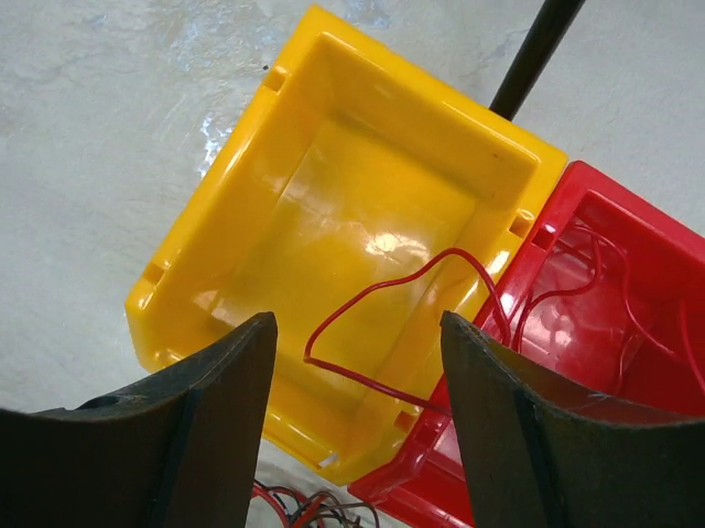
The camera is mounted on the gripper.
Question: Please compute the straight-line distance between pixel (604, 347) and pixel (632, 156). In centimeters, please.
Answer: About 11.1 cm, straight-line.

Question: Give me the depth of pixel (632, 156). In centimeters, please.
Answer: Close to 24.8 cm.

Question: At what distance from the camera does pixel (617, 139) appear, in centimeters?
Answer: Depth: 24.8 cm.

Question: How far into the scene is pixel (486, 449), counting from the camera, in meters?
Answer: 0.095 m, roughly.

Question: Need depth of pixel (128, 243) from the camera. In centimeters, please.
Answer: 24.6 cm or so.

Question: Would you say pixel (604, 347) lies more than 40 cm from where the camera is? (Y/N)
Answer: N

